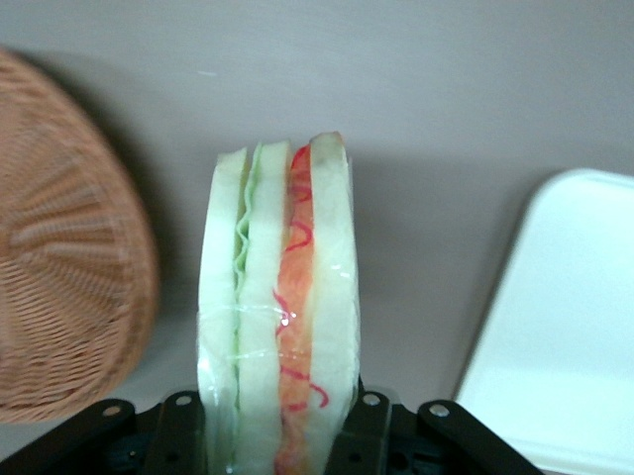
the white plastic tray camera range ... 13 inches
